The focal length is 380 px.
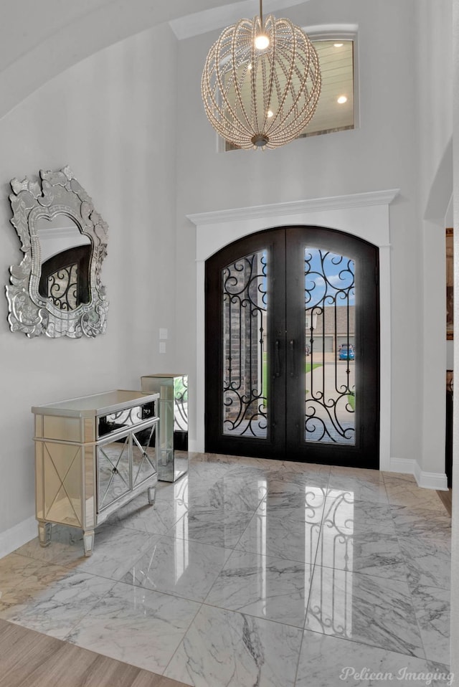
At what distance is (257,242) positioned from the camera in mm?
3834

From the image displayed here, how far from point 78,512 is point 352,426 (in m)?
2.49

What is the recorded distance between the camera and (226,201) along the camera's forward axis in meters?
3.93

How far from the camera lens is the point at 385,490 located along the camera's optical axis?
299 cm

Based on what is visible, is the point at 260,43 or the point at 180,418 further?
the point at 180,418

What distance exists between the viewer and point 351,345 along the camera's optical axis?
141 inches

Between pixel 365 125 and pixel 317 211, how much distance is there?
0.87 meters

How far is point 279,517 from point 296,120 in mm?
2578

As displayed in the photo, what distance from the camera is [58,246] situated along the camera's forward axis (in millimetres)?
2467

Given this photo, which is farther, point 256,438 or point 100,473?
point 256,438

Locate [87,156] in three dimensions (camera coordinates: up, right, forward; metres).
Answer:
(1.36, -1.03, 2.76)

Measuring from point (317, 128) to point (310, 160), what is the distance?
0.40 metres

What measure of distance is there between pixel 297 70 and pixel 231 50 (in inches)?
17.0

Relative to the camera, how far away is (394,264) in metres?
3.42

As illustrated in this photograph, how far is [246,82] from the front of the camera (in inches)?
158

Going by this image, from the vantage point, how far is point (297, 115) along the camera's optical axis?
2.42 m

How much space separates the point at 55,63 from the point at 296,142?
8.86ft

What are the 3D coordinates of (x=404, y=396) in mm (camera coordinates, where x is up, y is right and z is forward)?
(-479, 1564, 3402)

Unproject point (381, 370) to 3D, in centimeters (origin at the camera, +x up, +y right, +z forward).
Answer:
(-25, 138, 346)

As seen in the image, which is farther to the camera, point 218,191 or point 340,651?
point 218,191

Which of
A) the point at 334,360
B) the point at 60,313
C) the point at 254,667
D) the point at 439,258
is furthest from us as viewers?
the point at 334,360

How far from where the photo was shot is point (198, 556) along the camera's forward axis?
2.07 m

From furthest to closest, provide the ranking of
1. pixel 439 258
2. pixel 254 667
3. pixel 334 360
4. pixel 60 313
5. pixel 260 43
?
pixel 334 360, pixel 439 258, pixel 60 313, pixel 260 43, pixel 254 667
